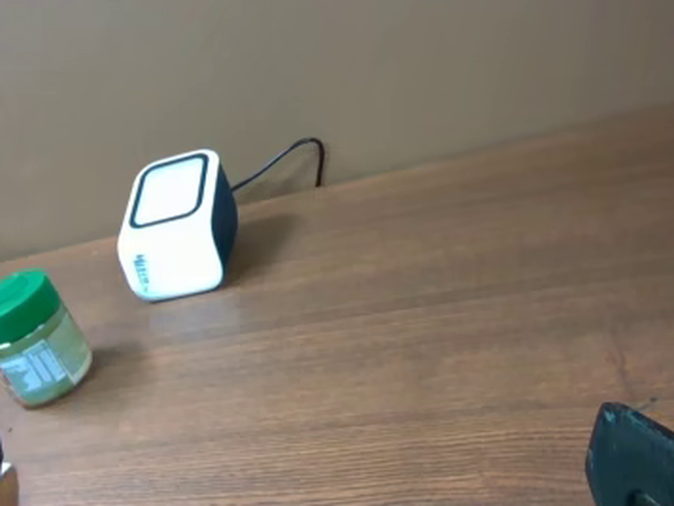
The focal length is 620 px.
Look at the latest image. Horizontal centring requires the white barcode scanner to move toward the right.
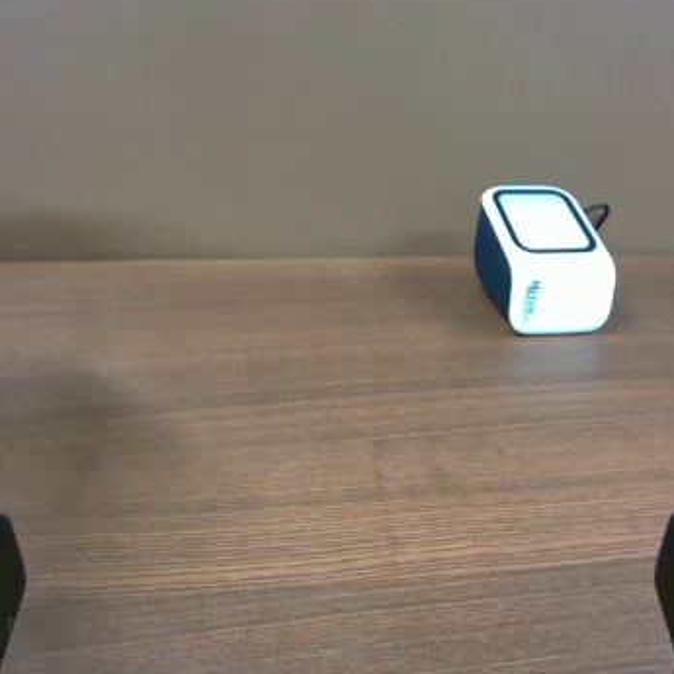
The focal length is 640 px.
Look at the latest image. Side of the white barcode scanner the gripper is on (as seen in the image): left
